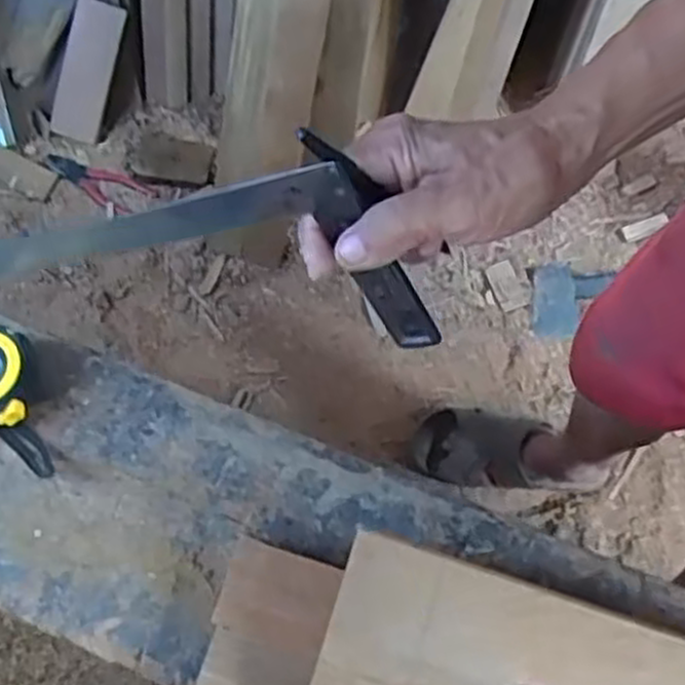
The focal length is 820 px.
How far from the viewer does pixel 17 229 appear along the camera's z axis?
1240 millimetres

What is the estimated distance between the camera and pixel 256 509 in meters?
0.551

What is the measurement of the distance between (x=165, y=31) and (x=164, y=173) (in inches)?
8.67

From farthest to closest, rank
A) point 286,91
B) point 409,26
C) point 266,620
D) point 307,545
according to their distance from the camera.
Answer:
point 409,26
point 286,91
point 307,545
point 266,620

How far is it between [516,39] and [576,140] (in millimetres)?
1040

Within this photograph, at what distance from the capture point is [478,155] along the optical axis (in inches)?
14.83

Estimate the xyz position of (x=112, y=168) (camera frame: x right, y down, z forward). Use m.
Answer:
(-0.376, -0.284, 1.308)

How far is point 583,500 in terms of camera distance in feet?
3.863

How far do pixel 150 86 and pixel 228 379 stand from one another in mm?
505

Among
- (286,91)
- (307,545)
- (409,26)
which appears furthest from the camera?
(409,26)

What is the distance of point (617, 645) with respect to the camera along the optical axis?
438 millimetres

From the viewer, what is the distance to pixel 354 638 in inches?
17.63

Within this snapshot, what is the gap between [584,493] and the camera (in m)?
1.178

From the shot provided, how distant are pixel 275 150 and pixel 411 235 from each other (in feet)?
2.668

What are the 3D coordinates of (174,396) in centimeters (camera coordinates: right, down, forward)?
(-12.0, 3.9, 57.6)

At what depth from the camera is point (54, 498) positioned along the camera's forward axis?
1.797 feet

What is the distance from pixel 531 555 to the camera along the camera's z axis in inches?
21.53

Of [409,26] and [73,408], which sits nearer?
[73,408]

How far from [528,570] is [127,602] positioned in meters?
0.261

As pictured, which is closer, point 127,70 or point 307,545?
point 307,545

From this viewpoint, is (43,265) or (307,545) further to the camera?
(43,265)

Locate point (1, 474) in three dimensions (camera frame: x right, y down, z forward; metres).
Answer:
(-0.235, 0.091, 0.552)

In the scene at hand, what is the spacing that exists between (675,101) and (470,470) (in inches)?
31.92
